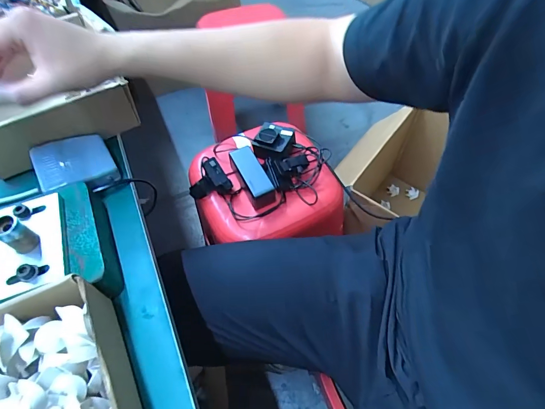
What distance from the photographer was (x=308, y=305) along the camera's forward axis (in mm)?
460

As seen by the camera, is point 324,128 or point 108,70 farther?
point 324,128

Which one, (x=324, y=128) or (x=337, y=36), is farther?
(x=324, y=128)

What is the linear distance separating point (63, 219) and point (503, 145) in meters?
0.392

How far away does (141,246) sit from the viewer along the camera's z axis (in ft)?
1.229

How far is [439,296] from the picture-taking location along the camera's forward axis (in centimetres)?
34.1

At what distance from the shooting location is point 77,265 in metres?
0.315

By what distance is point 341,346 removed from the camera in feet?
1.458

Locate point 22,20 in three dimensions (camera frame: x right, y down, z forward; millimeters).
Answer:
(-234, -172, 317)

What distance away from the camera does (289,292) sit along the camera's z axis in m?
0.476

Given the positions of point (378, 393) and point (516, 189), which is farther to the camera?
point (378, 393)

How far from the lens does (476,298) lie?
28.9cm

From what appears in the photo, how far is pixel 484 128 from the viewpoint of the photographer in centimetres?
24.3

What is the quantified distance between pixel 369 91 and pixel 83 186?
0.329 meters

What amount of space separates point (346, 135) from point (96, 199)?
107.6 centimetres

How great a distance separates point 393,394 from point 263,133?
53.5 centimetres

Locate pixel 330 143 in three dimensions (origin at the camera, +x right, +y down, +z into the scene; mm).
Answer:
(226, -239, 1319)

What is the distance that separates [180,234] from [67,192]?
91.6cm

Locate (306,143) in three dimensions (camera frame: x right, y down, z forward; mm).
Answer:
(81, -143, 796)

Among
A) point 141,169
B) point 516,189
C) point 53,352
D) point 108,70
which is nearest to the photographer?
point 516,189

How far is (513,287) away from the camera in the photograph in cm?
25.1

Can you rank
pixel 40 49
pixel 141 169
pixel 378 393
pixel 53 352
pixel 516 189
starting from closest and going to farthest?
pixel 516 189, pixel 53 352, pixel 40 49, pixel 378 393, pixel 141 169

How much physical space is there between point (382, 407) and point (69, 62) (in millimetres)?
513
